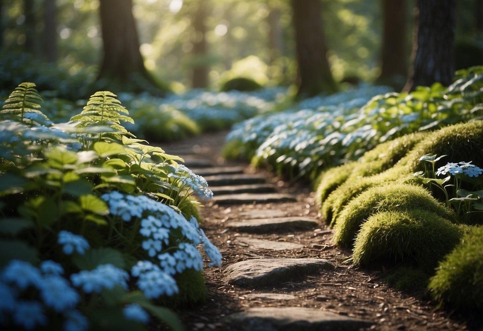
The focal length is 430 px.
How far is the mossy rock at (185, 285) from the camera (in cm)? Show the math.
Edges: (155, 299), (205, 299)
Physical size ≈ 26.6 cm
Size in pixels = 205 - 155 = 50 px
Depth = focal length · physical size / size in pixels = 430 · 26.6 / 50 = 228.8 cm
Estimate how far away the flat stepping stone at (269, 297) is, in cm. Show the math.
Edges: (244, 295), (295, 297)
Physical size ≈ 29.1 cm
Size in pixels = √((295 - 244)² + (297 - 295)²) = 51 px
Depth = focal length · physical size / size in pixels = 430 · 29.1 / 51 = 245.4 cm
